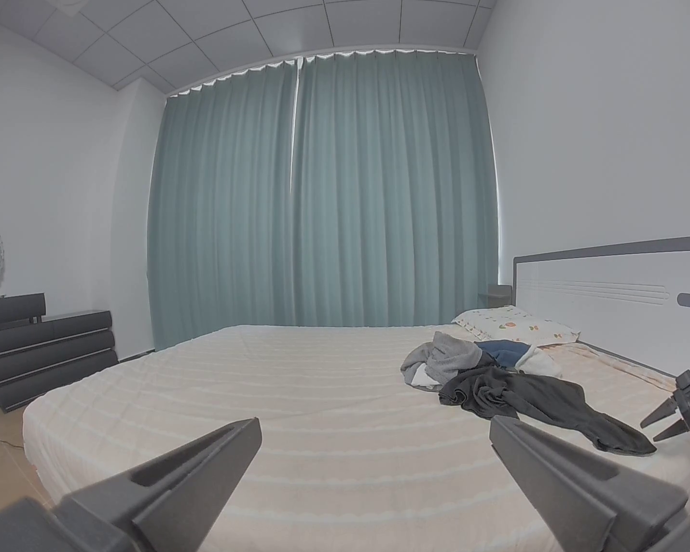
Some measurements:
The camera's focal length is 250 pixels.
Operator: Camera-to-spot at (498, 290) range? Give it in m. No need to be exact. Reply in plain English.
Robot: The spot at (498, 290) lies at roughly 1.69 m from the camera.
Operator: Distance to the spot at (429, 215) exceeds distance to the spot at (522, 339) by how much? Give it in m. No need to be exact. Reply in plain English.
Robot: Along the depth axis, the spot at (429, 215) lies beyond the spot at (522, 339) by 0.97 m.
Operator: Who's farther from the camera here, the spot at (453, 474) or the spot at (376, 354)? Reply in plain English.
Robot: Of the spot at (453, 474) and the spot at (376, 354), the more remote from the camera is the spot at (376, 354).
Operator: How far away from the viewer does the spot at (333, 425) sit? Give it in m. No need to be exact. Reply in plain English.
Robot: The depth of the spot at (333, 425) is 0.50 m.
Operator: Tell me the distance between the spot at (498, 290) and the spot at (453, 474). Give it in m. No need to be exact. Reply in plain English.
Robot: distance from the spot at (498, 290) to the spot at (453, 474) is roughly 1.72 m
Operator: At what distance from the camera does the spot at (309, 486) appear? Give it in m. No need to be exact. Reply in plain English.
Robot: The camera depth at the spot at (309, 486) is 0.32 m.
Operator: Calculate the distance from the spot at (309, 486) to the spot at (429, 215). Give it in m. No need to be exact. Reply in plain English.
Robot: The distance of the spot at (309, 486) from the spot at (429, 215) is about 1.90 m.
